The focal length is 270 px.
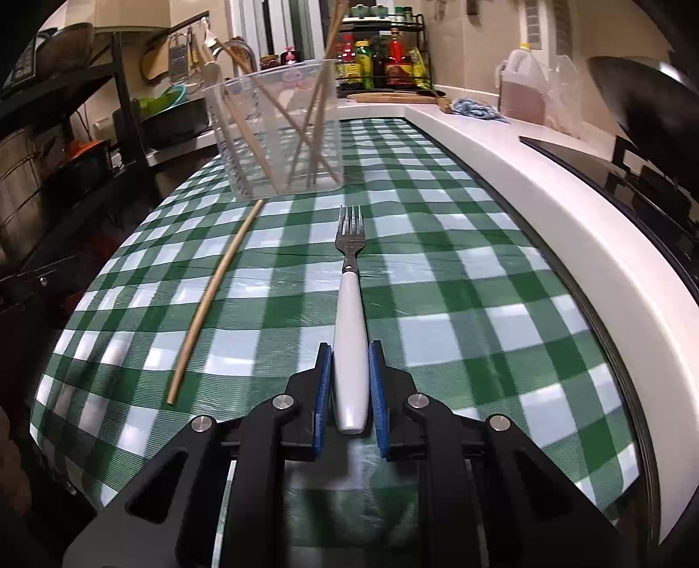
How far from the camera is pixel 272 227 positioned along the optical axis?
242mm

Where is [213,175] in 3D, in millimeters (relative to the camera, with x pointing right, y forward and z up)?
(-248, 416, 202)

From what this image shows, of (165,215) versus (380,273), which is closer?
(380,273)

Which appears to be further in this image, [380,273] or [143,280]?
[143,280]

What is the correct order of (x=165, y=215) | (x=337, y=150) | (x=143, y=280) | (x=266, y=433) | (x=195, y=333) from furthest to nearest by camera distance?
(x=165, y=215) > (x=337, y=150) > (x=143, y=280) > (x=195, y=333) > (x=266, y=433)

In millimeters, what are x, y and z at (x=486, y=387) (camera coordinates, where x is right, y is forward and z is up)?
(69, 116, -51)

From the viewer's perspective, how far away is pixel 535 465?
0.046 meters

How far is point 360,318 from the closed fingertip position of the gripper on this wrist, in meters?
0.024

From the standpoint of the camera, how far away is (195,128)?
57.9 cm

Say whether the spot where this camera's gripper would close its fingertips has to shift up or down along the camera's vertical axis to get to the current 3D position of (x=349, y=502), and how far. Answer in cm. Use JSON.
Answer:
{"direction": "down", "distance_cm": 5.3}

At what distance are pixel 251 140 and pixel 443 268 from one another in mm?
241

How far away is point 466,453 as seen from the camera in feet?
0.207

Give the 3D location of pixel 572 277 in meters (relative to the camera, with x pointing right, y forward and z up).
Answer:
(0.162, 0.145, 0.006)

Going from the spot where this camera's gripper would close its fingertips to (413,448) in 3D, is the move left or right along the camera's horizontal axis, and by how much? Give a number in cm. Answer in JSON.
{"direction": "right", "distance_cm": 1.7}

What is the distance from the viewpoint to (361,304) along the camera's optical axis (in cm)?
16.3

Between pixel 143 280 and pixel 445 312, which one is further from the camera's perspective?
pixel 143 280

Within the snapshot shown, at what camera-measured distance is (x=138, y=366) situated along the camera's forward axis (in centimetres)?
13.7

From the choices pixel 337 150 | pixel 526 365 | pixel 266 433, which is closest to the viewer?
pixel 266 433

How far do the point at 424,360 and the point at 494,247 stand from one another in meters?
0.122

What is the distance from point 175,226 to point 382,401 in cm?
31.8

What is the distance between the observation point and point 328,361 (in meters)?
0.107

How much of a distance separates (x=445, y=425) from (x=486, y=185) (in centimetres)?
29.8

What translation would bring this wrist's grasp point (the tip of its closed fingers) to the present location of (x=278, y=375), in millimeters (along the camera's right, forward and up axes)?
(-39, 4, -11)

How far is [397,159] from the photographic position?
1.185 ft

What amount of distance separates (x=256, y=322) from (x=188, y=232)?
178 millimetres

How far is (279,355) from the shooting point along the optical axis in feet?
0.467

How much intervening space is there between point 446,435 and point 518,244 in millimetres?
191
